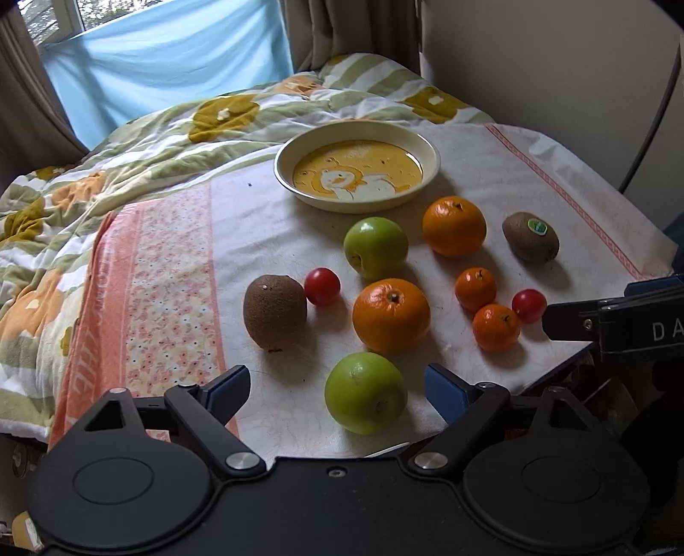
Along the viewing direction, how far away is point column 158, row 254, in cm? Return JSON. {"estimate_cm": 34.1}
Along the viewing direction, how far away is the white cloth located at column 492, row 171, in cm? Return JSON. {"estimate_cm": 38.0}
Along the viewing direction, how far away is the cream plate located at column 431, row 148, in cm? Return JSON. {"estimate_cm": 35.9}
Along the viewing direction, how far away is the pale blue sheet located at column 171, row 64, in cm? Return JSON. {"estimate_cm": 105.7}
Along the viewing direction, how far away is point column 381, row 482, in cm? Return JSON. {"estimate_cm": 5.6}
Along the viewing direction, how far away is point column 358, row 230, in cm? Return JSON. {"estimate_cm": 26.5}
